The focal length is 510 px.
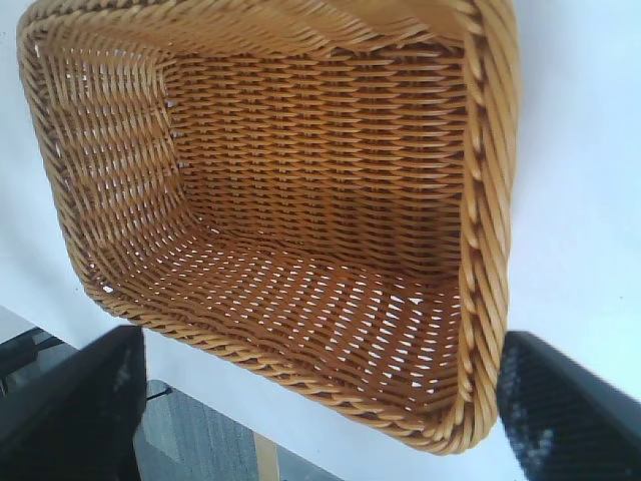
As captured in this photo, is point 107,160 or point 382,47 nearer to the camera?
point 382,47

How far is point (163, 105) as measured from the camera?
33.8cm

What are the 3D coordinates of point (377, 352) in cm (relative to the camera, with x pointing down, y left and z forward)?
(5.5, -2.6, 24.3)

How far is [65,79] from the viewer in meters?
0.299

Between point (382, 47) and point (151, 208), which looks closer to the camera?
point (382, 47)

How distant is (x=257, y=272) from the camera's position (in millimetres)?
320

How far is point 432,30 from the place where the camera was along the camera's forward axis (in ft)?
0.710

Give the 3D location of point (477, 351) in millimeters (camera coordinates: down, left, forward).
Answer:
(38, -52, 171)

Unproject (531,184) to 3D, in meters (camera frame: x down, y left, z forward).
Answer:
(-0.024, -0.094, 0.230)

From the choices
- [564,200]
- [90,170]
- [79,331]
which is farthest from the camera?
[79,331]

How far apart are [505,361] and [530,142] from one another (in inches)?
5.33

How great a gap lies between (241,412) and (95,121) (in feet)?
0.908

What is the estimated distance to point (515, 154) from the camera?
14.8 cm

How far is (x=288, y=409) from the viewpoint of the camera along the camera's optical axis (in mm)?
414

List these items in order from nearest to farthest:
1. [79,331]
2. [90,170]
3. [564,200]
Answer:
[564,200], [90,170], [79,331]

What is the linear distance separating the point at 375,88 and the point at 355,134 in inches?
1.06

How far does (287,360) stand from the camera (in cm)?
24.9

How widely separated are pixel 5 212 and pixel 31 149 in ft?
0.435

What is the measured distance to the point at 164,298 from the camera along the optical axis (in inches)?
12.57

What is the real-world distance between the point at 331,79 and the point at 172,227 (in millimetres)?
170

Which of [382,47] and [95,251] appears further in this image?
[95,251]

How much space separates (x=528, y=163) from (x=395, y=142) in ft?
0.210

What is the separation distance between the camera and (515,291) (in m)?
0.254
